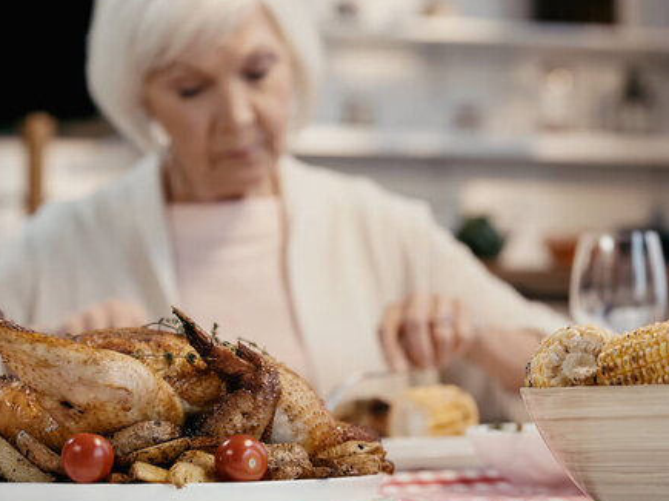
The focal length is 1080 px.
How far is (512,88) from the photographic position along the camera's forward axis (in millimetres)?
4065

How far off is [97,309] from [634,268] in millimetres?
619

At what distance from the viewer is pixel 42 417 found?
662 mm

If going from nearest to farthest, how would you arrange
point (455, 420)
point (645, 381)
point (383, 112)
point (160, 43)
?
point (645, 381) < point (455, 420) < point (160, 43) < point (383, 112)

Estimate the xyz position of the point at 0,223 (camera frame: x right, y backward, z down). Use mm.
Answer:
(-1138, -3760, -92)

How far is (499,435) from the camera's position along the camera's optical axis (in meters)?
0.91

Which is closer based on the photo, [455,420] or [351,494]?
[351,494]

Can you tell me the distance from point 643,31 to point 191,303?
2690 millimetres

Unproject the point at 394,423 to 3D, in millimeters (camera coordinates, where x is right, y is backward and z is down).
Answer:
(68, -1228, 196)

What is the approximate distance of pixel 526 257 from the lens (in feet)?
13.4

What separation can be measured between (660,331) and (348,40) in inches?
137

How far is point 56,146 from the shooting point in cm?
378

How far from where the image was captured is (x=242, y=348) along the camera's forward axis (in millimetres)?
664

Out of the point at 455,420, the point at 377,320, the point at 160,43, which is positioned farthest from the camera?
the point at 377,320

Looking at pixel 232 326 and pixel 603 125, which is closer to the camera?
pixel 232 326

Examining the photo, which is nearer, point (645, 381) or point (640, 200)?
point (645, 381)

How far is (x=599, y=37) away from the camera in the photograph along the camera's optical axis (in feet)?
12.9

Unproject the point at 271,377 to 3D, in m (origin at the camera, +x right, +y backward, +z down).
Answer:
(-0.04, -0.67, 0.08)

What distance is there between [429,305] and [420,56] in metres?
2.69

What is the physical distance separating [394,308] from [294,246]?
0.58m

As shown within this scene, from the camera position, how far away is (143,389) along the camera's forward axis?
2.09 ft

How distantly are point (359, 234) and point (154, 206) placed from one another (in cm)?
42

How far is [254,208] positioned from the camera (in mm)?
2039
